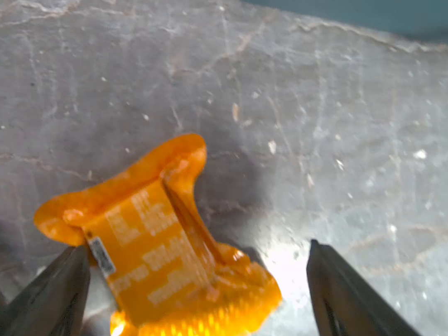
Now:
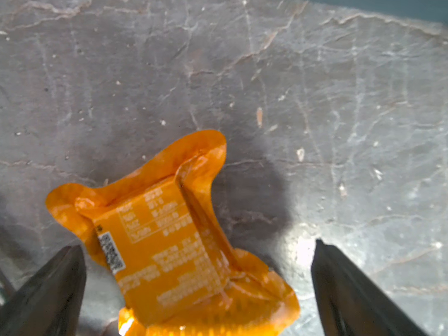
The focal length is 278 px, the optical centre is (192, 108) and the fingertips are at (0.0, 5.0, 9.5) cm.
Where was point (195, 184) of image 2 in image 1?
[179, 185]
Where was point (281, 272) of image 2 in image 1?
[262, 262]
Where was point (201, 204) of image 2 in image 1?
[185, 203]
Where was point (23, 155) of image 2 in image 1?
[6, 148]
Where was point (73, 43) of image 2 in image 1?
[60, 41]
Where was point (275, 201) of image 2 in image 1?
[250, 191]
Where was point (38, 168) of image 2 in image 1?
[21, 161]
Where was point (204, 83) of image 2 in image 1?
[185, 80]
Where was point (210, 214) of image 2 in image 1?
[194, 212]
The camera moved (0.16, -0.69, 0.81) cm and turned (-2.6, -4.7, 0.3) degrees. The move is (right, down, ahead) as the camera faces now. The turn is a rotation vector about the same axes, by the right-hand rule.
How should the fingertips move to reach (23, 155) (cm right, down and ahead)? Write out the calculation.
In image 1: (6, 148)
Lens distortion: small
Corrected for the turn = (6, 148) rotated by (2.6, 4.7, -0.3) degrees = (38, 134)
Disparity in y = 134 - 155 = -21 px
Pixels from centre = 134 - 108 = 26 px
Depth = (focal length * move down - pixels from centre * move ahead) / disparity = (278 * (-0.69) - 26 * 0.81) / (-21) = (-191.82 - 21.06) / (-21) = -212.88 / (-21) = 10.1 cm
Right of the camera = (x - centre x) * depth / focal length = (23 - 192) * 10.1 / 278 = -6.1 cm
Down from the camera = (y - centre y) * depth / focal length = (155 - 108) * 10.1 / 278 = 1.7 cm
From the fingertips = (right, down, depth) - fingertips = (-6.1, 1.7, 10.1) - (0.0, 5.0, 9.5) = (-6.1, -3.3, 0.6) cm
Between the fingers? no
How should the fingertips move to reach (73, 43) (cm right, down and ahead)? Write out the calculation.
In image 1: (60, 41)
Lens distortion: small
Corrected for the turn = (60, 41) rotated by (2.6, 4.7, -0.3) degrees = (85, 31)
Disparity in x = 85 - 73 = 12 px
Pixels from centre = 85 - 192 = -107 px
Depth = (focal length * move right - pixels from centre * move ahead) / disparity = (278 * 0.16 - (-107) * 0.81) / 12 = (44.48 - (-86.67)) / 12 = 131.15 / 12 = 10.9 cm
Right of the camera ≈ -4.7 cm
Down from the camera ≈ -2.4 cm
From the fingertips = (right, down, depth) - fingertips = (-4.7, -2.4, 10.9) - (0.0, 5.0, 9.5) = (-4.7, -7.4, 1.4) cm
Between the fingers? no
